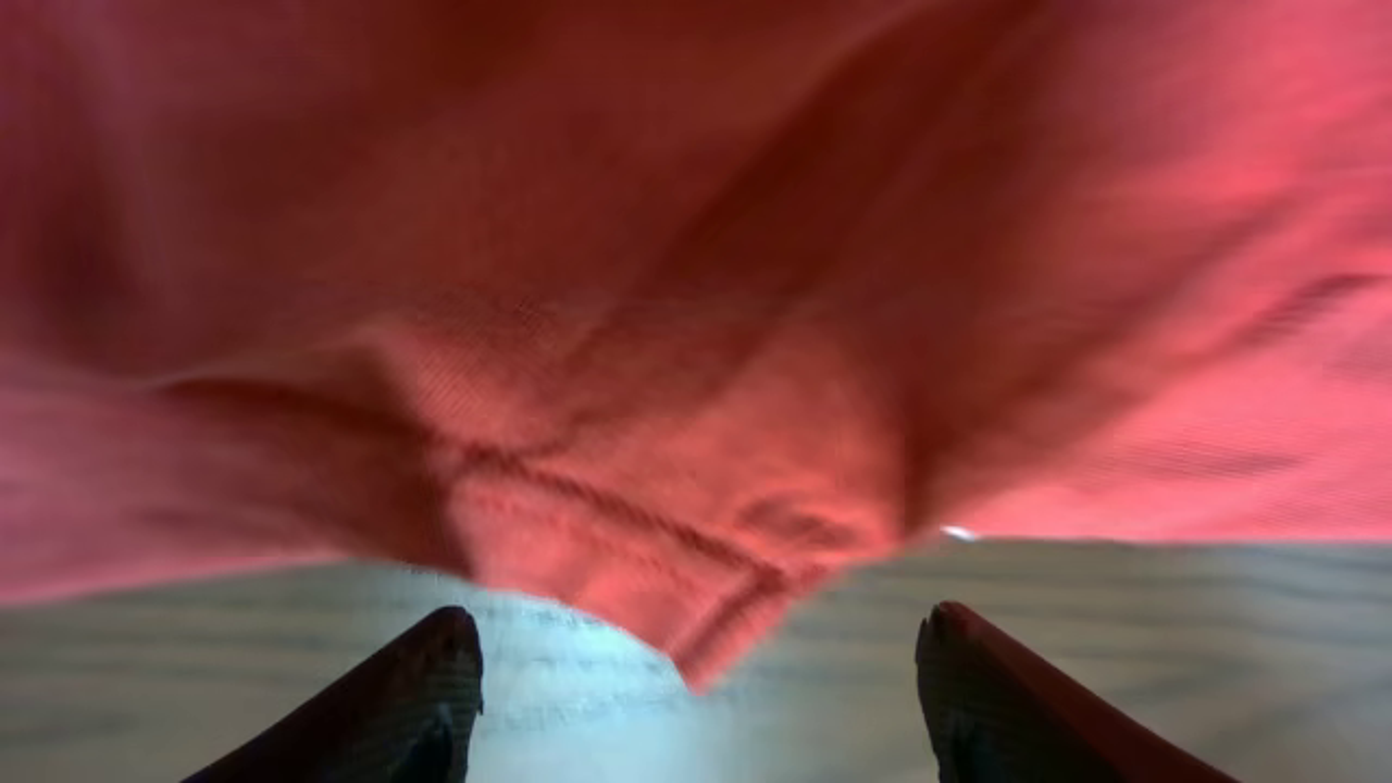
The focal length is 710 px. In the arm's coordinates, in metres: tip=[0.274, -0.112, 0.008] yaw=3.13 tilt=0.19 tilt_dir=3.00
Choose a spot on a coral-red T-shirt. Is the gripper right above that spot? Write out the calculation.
Coral-red T-shirt: at (960, 194)
Where the gripper would land: (682, 580)
Gap right in the picture ≈ 0.037 m
Gap up in the picture ≈ 0.054 m
Picture right, in the arm's axes = (cos(yaw), sin(yaw)) = (cos(3.13), sin(3.13)) = (-1.000, 0.012)
Picture up, in the arm's axes = (-sin(yaw), cos(yaw)) = (-0.012, -1.000)
Move = gap right × picture right + gap up × picture up = 0.037 × (-1.000, 0.012) + 0.054 × (-0.012, -1.000) = (-0.038, -0.054) m
Goal = tip + move = (0.274, -0.112) + (-0.038, -0.054) = (0.236, -0.166) m
Length of the move = √((-0.038)² + (-0.054)²) = 0.066 m
Lined up (within 0.02 m)? 0.066 ≥ 0.02, so no
